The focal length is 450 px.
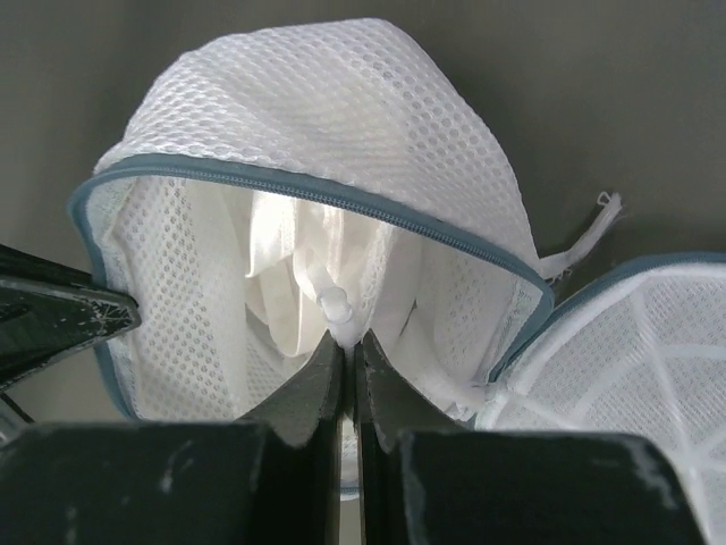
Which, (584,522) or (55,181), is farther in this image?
(55,181)

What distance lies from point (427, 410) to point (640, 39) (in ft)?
0.58

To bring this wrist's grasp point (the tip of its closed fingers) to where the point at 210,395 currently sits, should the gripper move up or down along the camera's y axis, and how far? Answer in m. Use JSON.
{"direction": "down", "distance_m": 0.028}

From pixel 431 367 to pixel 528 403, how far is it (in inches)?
2.17

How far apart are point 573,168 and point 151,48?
230mm

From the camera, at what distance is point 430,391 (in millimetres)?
170

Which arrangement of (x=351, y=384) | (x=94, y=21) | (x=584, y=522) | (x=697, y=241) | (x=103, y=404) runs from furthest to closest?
(x=103, y=404)
(x=94, y=21)
(x=697, y=241)
(x=351, y=384)
(x=584, y=522)

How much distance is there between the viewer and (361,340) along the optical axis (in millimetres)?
128

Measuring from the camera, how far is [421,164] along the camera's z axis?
126mm

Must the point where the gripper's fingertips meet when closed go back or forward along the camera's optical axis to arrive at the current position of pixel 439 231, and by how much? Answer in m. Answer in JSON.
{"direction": "back", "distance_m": 0.031}

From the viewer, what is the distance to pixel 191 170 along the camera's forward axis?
0.372 ft

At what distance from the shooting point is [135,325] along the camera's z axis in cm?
16.7

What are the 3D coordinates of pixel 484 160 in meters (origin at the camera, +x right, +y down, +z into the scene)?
(0.037, -0.035, 0.134)

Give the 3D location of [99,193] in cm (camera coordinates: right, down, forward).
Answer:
(-8.4, -2.6, 14.1)

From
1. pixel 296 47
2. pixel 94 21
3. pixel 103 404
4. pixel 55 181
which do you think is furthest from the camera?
pixel 103 404

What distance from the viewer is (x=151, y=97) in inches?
5.14

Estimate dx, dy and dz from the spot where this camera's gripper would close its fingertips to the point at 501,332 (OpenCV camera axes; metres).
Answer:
(0.059, 0.002, 0.027)

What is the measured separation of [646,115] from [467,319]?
0.11 m

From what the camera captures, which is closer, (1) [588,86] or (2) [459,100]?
(2) [459,100]

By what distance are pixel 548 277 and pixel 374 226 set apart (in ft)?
0.29

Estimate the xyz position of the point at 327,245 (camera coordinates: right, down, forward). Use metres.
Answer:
(-0.013, -0.011, 0.164)

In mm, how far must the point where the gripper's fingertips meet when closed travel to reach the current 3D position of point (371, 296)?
15

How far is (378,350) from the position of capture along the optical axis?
119 millimetres

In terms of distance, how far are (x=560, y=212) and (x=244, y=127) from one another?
14.2 cm

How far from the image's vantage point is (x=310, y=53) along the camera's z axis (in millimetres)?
132

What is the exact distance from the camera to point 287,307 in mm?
187

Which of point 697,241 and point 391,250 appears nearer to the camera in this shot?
point 391,250
